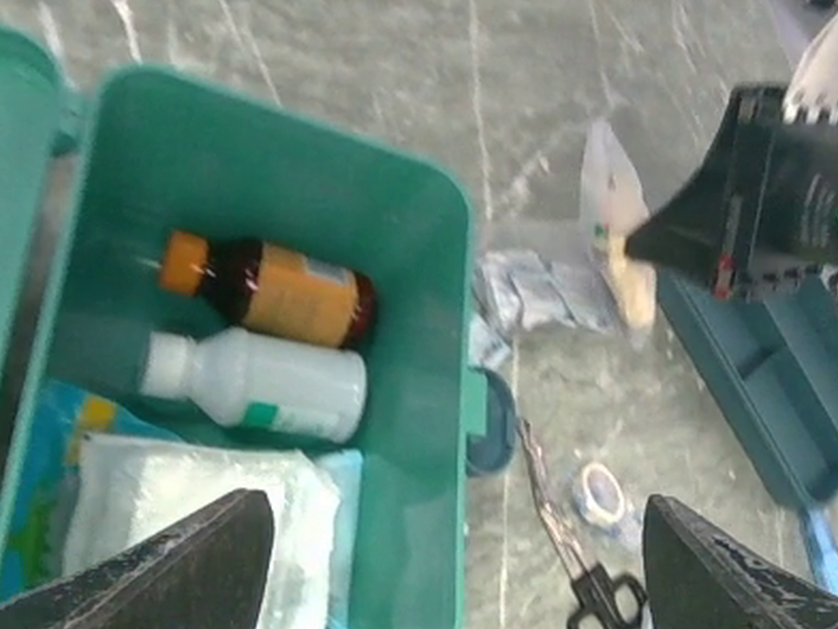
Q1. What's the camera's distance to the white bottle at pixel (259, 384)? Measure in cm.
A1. 38.0 cm

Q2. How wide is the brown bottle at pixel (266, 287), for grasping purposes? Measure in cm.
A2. 4.2 cm

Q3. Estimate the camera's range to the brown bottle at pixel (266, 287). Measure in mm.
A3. 395 mm

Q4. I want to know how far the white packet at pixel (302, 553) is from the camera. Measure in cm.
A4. 37.4 cm

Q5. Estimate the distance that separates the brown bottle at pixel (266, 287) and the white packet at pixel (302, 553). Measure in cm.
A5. 12.5 cm

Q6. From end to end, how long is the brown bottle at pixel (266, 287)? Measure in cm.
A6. 10.2 cm

